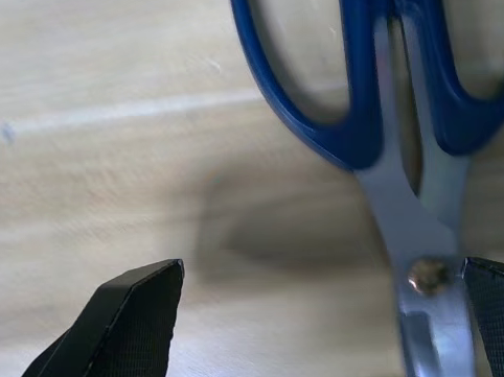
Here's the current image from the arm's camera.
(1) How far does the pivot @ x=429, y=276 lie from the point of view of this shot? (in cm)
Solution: ~10.5 cm.
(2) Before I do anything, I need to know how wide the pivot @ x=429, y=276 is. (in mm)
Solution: ~10 mm.
